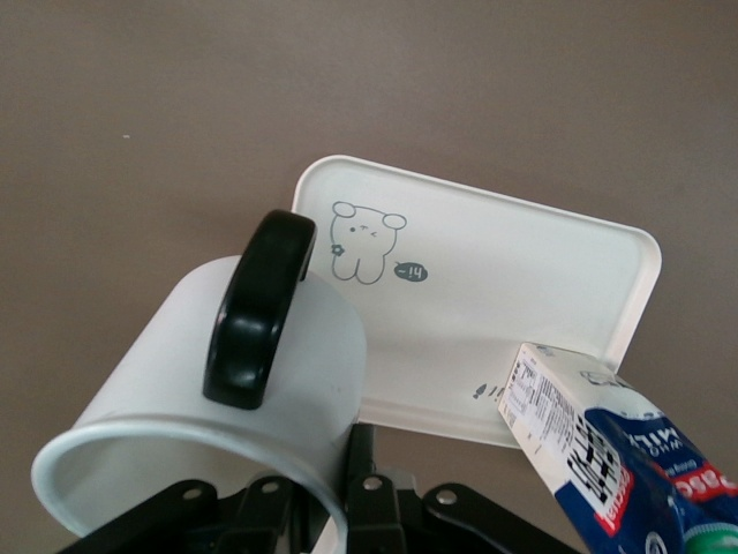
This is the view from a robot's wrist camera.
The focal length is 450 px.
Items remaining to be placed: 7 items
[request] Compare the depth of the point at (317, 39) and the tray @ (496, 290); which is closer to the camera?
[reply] The point at (317, 39), I think.
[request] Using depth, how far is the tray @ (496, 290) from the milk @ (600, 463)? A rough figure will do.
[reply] Somewhere around 15 cm.
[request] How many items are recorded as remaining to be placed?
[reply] There are 7 items remaining to be placed.
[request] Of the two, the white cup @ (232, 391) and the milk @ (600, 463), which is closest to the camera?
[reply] Pretty sure it's the white cup.
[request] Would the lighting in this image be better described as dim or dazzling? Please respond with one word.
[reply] Dim
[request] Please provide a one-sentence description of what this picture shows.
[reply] A black gripper is positioned at a white mug with a black handle, beside a white rectangular tray bearing a cartoon drawing and a blue and white carton, all on a brownish surface.
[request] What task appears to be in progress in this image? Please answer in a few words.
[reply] Manipulating a mug with a gripper
